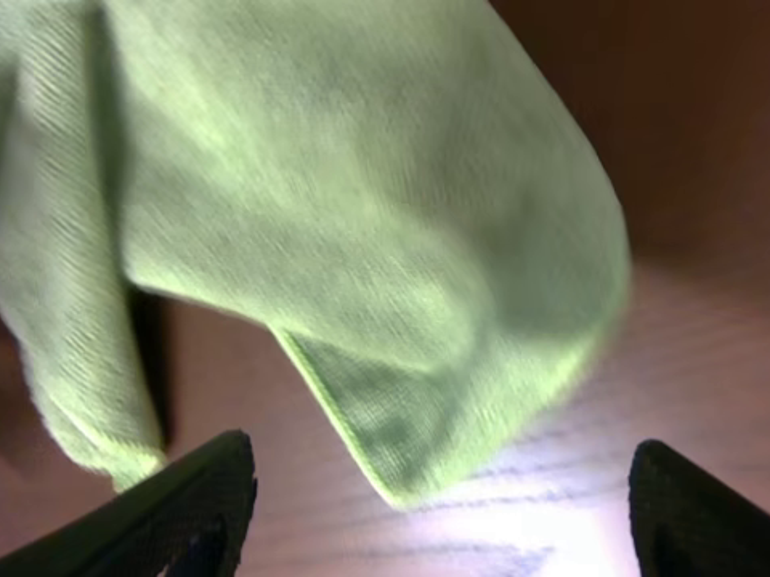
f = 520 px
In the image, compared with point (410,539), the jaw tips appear higher.
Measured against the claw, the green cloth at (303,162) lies left.
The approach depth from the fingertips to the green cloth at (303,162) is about 8 cm.
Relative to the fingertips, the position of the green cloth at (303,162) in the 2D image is higher.
